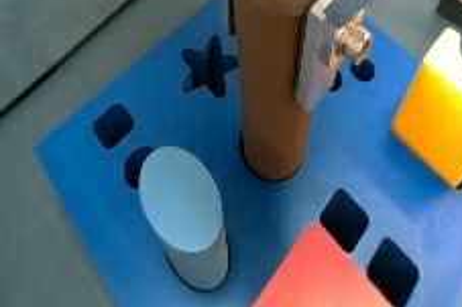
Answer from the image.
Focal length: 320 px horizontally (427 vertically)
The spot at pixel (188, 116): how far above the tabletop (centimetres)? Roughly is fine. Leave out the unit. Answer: 5
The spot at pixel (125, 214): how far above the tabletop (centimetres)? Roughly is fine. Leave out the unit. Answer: 5
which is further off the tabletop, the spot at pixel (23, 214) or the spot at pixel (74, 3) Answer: spot at pixel (74, 3)
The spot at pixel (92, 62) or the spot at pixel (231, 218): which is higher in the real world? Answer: spot at pixel (231, 218)
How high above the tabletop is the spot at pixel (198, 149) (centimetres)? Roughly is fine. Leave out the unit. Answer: 5
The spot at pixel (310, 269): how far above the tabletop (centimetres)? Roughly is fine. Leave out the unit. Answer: 15
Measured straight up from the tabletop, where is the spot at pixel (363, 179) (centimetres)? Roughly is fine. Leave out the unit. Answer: 5
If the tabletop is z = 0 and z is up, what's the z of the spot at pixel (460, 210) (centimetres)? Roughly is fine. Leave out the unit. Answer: 5
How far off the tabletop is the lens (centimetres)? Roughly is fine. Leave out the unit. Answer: 23
